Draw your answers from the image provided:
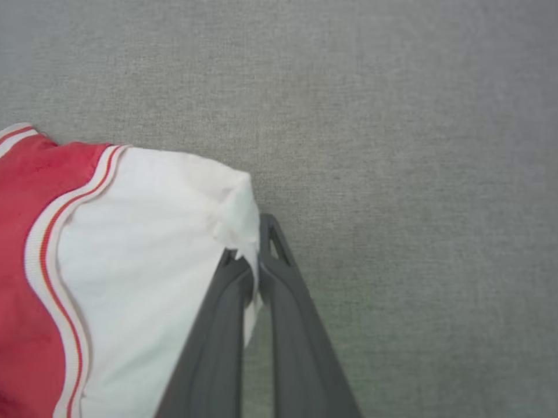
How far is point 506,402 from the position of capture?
137 mm

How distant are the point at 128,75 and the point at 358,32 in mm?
164

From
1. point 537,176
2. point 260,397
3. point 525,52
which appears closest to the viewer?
point 260,397

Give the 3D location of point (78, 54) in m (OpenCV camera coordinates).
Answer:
(-0.154, -0.119, 0.198)

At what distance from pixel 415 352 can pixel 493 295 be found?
0.049m

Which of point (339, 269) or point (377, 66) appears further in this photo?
point (377, 66)

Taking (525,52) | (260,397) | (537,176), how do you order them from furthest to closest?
(525,52) → (537,176) → (260,397)

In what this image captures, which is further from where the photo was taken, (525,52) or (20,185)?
(525,52)

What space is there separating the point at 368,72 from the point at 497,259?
13.1 centimetres

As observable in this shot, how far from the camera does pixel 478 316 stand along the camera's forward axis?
0.146m

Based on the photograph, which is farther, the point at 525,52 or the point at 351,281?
the point at 525,52

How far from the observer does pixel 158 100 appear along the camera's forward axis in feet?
0.592

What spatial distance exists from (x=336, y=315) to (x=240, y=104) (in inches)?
5.33

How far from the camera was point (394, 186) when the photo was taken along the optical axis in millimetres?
163

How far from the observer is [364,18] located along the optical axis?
200 mm

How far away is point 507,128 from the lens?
0.568 feet

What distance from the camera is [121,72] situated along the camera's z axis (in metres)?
0.189

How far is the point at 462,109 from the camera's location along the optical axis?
17.7 cm

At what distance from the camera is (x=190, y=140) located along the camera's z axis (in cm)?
17.1

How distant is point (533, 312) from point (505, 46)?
16.9cm

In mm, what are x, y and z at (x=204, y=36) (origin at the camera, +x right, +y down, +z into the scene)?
(-54, -126, 198)

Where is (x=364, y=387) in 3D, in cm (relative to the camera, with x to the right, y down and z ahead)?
(4.1, 8.7, 14.0)

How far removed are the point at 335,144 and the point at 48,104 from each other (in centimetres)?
20.1
